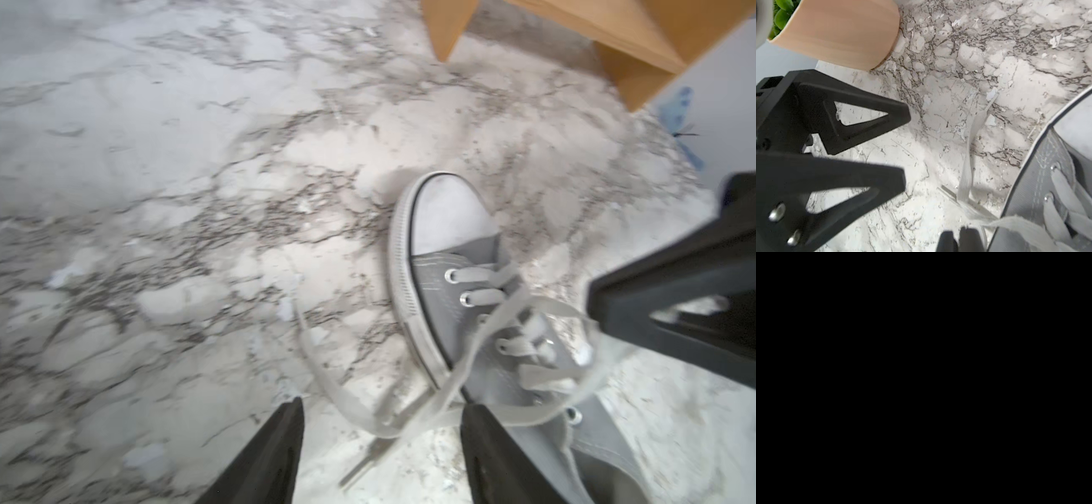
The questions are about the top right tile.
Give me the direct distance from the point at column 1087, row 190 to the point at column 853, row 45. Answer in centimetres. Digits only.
28.9
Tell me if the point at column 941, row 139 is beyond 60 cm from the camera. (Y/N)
N
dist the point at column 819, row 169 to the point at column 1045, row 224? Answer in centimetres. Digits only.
11.6
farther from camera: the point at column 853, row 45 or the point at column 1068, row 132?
point at column 853, row 45
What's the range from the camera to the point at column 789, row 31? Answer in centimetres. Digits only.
28.1
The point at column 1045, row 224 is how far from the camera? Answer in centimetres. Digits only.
13.2
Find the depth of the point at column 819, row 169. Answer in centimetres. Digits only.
13.6
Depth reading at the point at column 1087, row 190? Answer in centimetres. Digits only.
12.4
